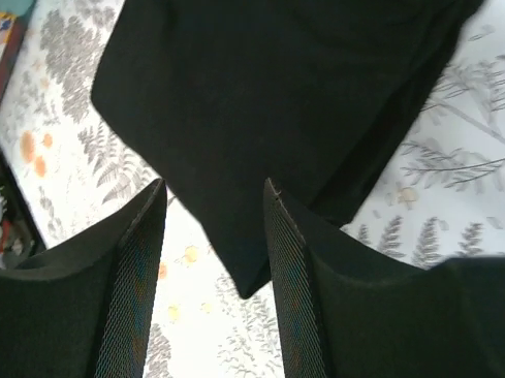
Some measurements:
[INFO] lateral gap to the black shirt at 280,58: Right 3.9 cm.
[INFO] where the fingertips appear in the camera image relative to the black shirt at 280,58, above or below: Below.
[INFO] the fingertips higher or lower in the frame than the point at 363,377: Higher.
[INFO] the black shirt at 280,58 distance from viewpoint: 25.1 cm.
